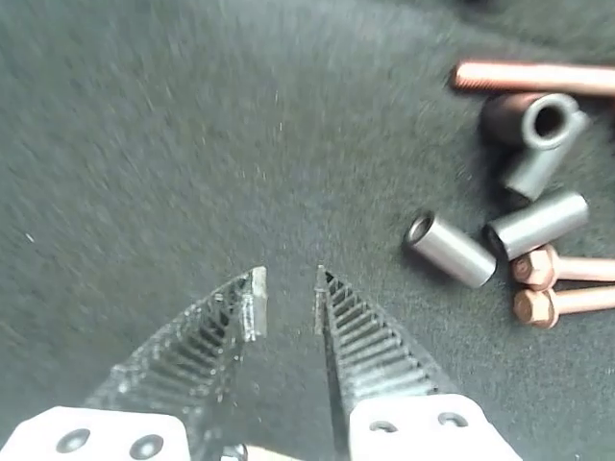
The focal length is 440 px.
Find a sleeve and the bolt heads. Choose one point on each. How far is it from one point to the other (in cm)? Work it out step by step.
Sleeve: pixel (451, 250), depth ≈ 16.4 cm
Bolt heads: pixel (537, 307), depth ≈ 17.4 cm
Offset across the image ≈ 4.4 cm
Depth offset = 17.4 − 16.4 = 1.0 cm
Straight-line distance = √(offset across the image² + depth offset²) = √(4.4² + 1.0²) = 4.5 cm
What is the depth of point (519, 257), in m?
0.175
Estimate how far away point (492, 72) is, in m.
0.151
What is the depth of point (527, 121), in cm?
14.5
